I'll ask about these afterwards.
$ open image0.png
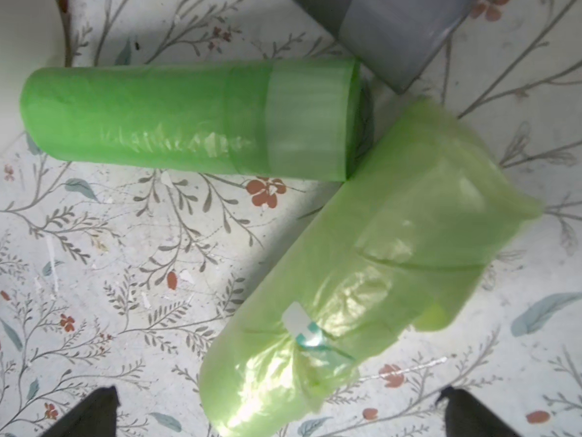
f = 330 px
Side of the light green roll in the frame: right.
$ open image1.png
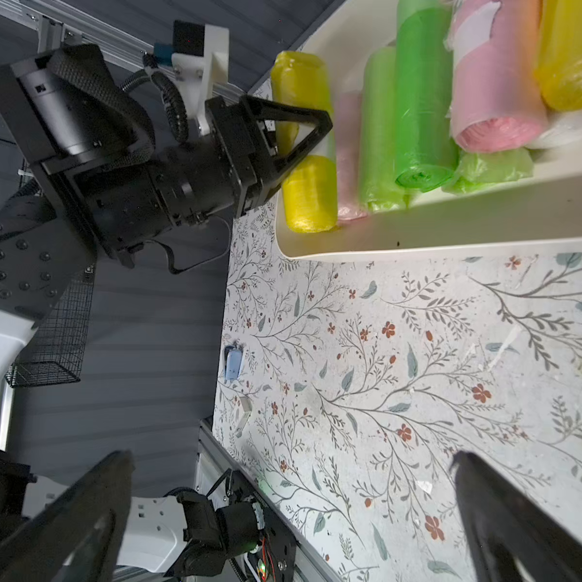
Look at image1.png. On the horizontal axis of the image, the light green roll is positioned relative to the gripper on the right.
